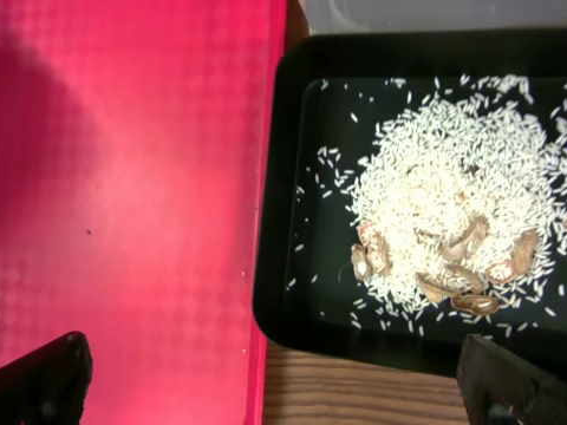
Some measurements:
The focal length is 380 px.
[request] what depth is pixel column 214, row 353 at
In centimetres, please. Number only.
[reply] 27.2
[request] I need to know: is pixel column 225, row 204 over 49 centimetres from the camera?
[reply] no
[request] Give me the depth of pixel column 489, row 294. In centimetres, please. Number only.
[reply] 23.3
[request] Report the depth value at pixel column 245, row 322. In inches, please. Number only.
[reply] 10.6
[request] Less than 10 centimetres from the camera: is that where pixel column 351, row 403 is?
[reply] no
